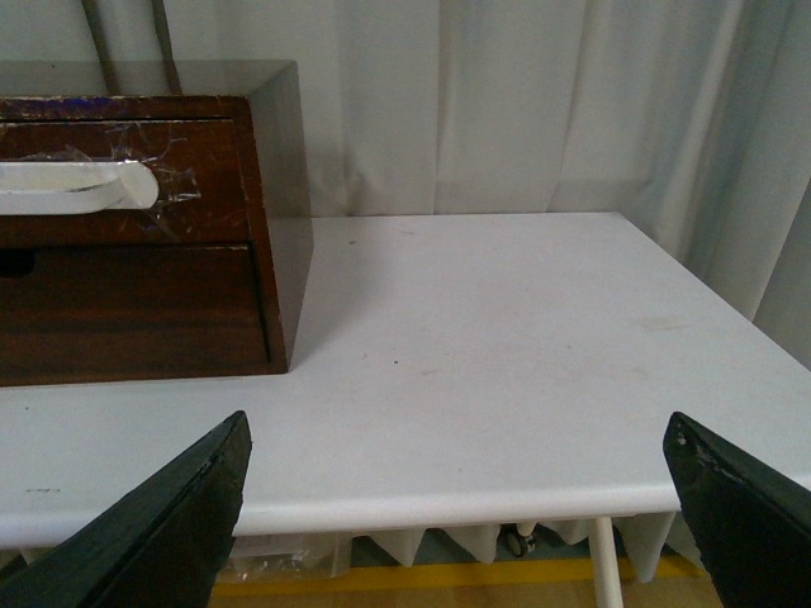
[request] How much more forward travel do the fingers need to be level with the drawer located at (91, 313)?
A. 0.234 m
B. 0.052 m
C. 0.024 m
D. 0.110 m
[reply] A
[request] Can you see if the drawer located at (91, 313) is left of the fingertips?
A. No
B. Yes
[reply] B
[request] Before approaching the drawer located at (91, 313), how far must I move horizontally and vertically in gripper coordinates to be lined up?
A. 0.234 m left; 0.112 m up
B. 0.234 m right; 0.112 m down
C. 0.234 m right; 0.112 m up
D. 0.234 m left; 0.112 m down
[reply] D
